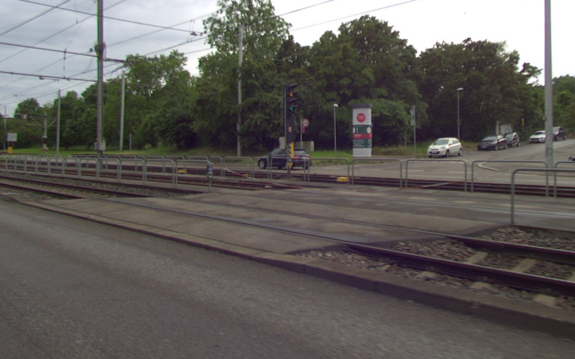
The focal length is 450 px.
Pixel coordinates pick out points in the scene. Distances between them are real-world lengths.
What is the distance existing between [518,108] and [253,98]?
134ft

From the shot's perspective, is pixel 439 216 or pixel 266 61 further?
pixel 266 61

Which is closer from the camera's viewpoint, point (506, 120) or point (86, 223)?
point (86, 223)

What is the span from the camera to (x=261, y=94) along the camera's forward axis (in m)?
38.6

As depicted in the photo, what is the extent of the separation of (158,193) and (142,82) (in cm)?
6250

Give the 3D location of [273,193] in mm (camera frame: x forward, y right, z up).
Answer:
(13916, -415, -395)

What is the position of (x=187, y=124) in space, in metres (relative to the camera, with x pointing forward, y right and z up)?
(49.40, -10.58, 5.77)

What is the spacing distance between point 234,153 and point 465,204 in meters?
33.5

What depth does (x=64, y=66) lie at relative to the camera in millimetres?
29405

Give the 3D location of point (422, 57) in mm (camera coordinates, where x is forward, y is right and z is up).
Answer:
(56422, 17442, 15330)

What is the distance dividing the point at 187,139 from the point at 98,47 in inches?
757

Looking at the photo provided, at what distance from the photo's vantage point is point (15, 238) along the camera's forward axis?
8.58 metres

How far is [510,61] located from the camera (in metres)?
54.0

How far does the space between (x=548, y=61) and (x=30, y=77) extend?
95.6 ft

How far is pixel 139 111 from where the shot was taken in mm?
76329

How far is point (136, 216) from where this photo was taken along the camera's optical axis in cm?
999

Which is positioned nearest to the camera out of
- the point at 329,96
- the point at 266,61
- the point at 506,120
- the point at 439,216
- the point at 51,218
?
the point at 439,216

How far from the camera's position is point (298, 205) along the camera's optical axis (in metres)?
10.7

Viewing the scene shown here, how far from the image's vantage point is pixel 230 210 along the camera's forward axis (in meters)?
10.8

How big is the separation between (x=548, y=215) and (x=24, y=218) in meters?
11.3

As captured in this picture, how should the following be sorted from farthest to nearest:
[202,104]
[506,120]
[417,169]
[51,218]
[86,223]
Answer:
[506,120]
[202,104]
[417,169]
[51,218]
[86,223]

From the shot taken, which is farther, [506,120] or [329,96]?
[506,120]

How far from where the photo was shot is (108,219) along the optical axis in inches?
398
